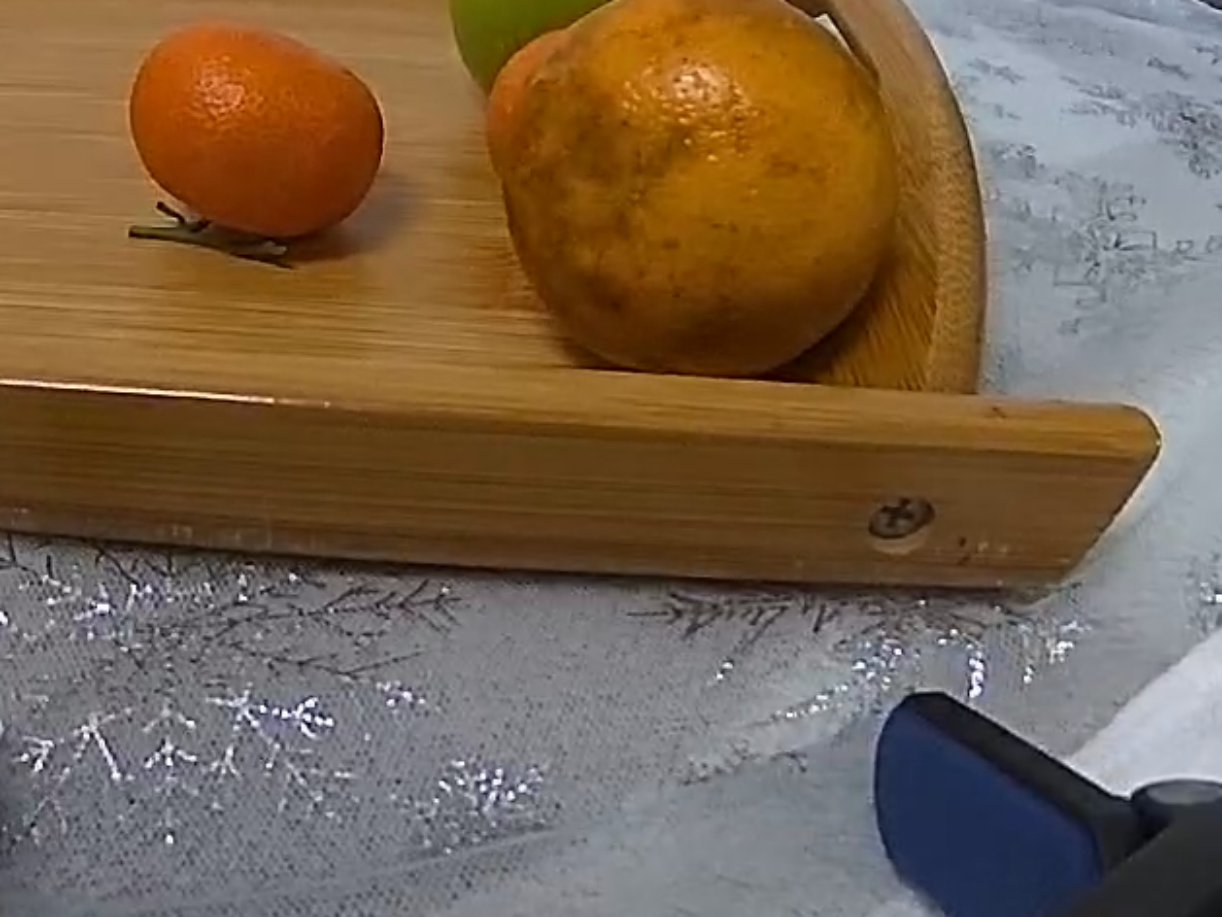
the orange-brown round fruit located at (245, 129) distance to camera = 21.5 centimeters
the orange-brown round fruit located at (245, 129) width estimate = 4.1 centimeters
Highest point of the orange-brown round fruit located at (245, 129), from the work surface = 4.1 centimeters
